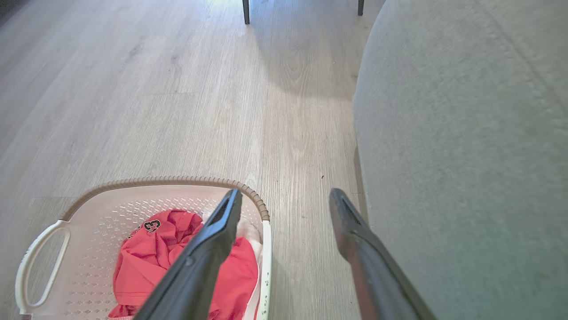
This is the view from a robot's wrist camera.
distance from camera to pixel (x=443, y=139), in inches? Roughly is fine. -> The camera sees pixel (x=443, y=139) at a depth of 6 in.
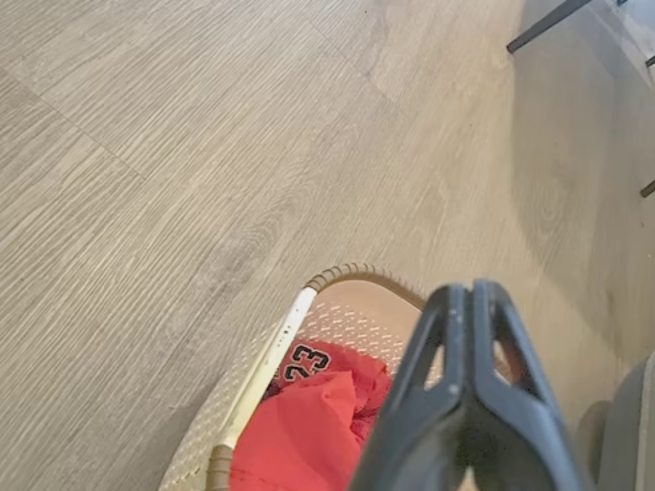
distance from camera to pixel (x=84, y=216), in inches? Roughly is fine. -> The camera sees pixel (x=84, y=216) at a depth of 22 in.
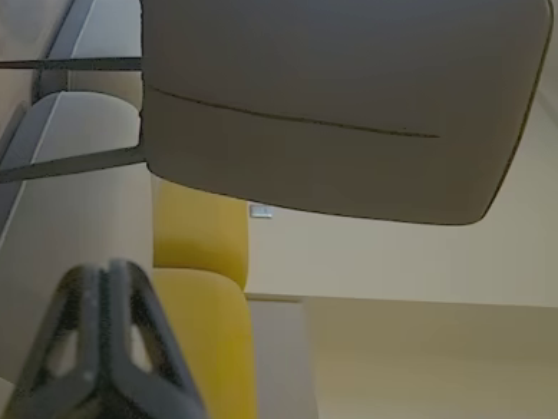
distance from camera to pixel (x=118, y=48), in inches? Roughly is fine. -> The camera sees pixel (x=118, y=48) at a depth of 81 in.
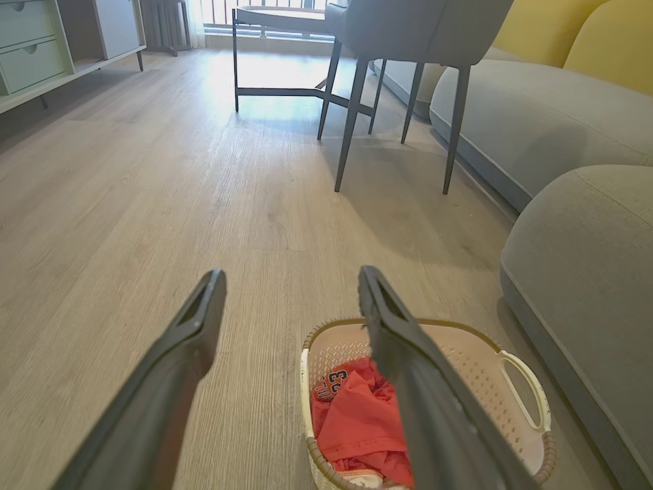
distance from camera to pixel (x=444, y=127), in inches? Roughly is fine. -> The camera sees pixel (x=444, y=127) at a depth of 62 in.
